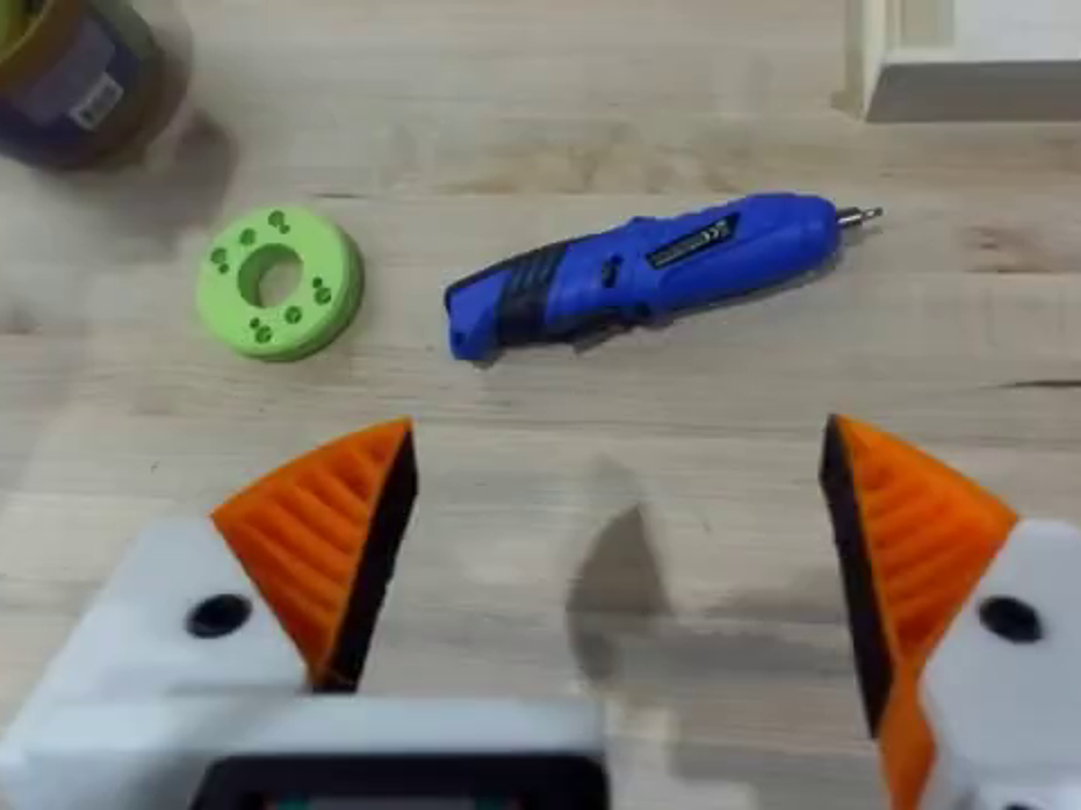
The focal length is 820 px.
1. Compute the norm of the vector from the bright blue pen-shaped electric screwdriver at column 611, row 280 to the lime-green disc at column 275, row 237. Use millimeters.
195
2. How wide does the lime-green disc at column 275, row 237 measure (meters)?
0.091
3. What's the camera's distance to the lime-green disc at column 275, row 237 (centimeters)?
45.8
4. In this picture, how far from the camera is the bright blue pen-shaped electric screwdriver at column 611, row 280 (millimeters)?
407
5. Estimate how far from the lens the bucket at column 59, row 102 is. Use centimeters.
45.5
